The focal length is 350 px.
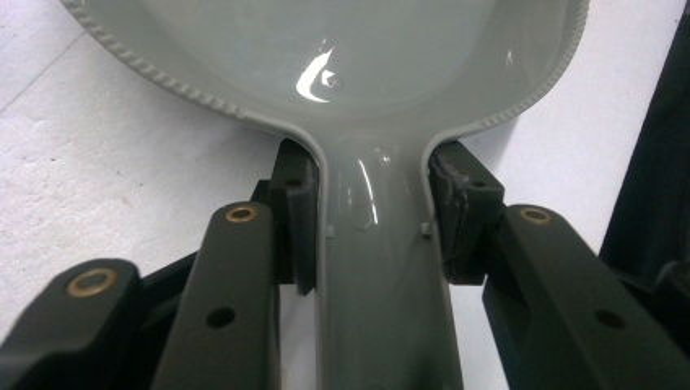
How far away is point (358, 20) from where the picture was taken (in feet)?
0.416

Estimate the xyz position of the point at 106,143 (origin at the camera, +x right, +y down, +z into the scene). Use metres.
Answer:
(-0.072, -0.016, 0.106)

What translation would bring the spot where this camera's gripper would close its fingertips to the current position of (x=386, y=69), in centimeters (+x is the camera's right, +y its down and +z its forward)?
(1.0, -4.0, 1.6)

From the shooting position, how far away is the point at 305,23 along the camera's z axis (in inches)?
4.76

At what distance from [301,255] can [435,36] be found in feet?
0.327

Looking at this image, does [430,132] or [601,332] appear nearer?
[601,332]

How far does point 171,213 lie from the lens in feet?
0.348

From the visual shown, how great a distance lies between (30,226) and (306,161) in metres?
0.080

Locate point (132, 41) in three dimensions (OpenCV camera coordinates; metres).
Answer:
(-0.054, -0.039, 0.089)

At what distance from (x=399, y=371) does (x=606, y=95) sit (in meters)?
0.157

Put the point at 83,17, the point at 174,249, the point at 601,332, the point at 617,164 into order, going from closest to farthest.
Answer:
the point at 601,332, the point at 83,17, the point at 174,249, the point at 617,164

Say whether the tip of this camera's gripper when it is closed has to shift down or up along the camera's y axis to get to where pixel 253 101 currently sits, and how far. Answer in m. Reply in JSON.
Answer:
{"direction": "up", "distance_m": 0.022}

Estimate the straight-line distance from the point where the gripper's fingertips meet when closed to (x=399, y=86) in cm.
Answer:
3.9

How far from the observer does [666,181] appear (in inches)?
9.38

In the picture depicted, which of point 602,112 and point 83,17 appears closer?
point 83,17

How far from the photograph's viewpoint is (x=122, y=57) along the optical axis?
8.3 cm

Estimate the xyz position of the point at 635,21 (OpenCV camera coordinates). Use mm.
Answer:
(142, -85, 172)

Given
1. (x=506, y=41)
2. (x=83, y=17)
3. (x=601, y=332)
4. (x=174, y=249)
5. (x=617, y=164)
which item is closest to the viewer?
(x=601, y=332)

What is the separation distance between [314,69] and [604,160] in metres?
0.128

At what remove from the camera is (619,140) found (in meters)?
0.154

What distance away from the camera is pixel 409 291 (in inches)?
3.27

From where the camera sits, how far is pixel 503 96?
11.2 centimetres

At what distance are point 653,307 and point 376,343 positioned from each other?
5.4cm

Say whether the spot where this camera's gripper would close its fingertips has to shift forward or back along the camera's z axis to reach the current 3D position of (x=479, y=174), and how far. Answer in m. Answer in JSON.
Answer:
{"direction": "back", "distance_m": 0.025}

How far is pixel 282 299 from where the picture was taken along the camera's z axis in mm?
107

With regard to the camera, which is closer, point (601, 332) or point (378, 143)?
point (601, 332)

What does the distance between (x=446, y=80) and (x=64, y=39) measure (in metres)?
0.126
